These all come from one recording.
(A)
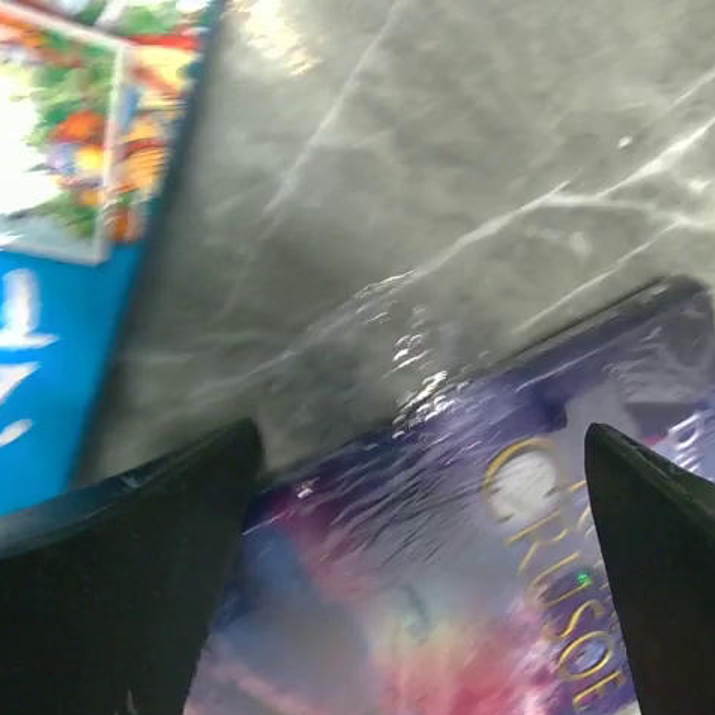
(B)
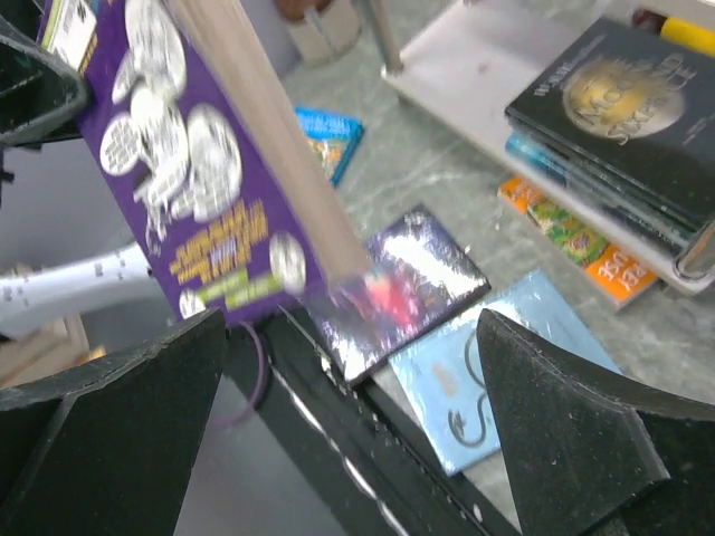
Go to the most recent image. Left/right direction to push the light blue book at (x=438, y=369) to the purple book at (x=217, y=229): left.
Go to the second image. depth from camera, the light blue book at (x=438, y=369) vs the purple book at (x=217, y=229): farther
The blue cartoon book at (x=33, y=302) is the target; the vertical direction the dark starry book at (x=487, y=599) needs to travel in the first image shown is up.
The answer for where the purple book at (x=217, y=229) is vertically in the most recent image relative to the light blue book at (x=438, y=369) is up.
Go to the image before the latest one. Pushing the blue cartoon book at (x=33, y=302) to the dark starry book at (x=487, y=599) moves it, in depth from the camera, farther
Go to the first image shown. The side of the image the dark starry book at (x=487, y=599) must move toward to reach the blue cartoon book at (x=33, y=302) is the left.
